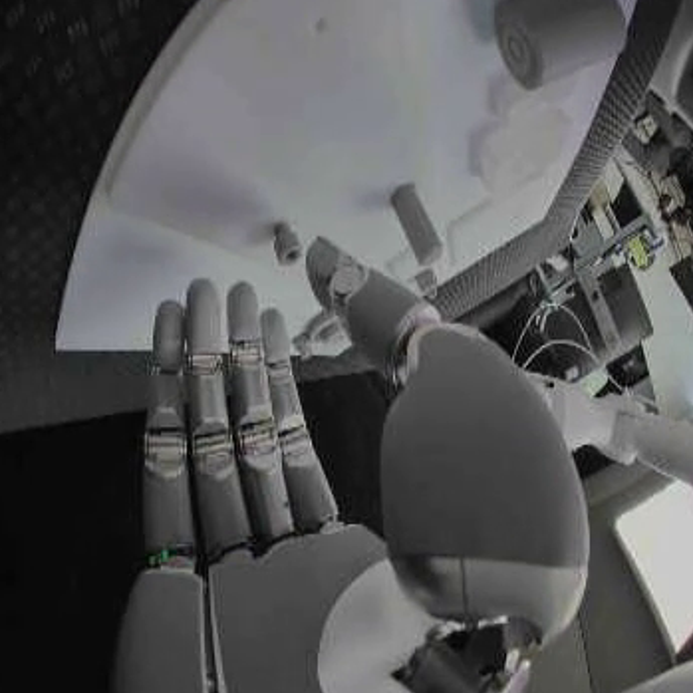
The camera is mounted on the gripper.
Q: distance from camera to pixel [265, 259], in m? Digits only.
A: 0.151
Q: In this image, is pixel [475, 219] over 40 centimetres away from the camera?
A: no
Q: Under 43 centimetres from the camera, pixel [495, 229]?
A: yes
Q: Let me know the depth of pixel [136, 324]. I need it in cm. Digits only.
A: 14.1
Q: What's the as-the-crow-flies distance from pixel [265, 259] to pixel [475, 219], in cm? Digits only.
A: 20.0
